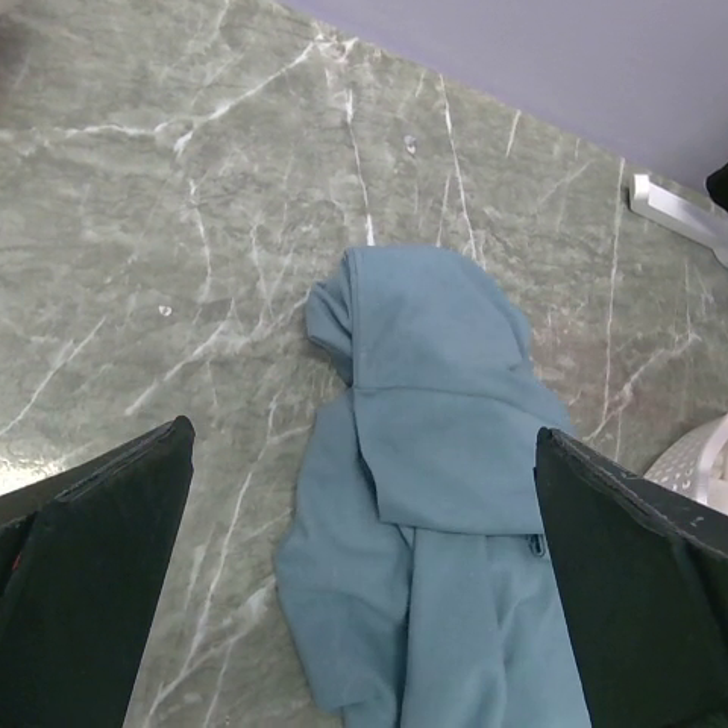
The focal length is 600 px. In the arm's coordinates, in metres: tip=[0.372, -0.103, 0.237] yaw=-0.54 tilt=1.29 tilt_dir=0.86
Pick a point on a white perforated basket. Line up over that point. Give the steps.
White perforated basket: pixel (683, 469)
Going straight down, the gripper lands at: (175, 518)
Error right in the picture ≈ 0.378 m
Error up in the picture ≈ 0.058 m
Picture right, in the arm's axes = (cos(yaw), sin(yaw)) = (cos(-0.54), sin(-0.54)) = (0.858, -0.514)
Picture up, in the arm's axes = (-sin(yaw), cos(yaw)) = (0.514, 0.858)
Move = error right × picture right + error up × picture up = 0.378 × (0.858, -0.514) + 0.058 × (0.514, 0.858) = (0.354, -0.145) m
Target = tip + move = (0.372, -0.103) + (0.354, -0.145) = (0.726, -0.248) m
Distance to move = √(0.354² + (-0.145)²) = 0.383 m
Already lined up (within 0.02 m)? 0.383 ≥ 0.02, so no
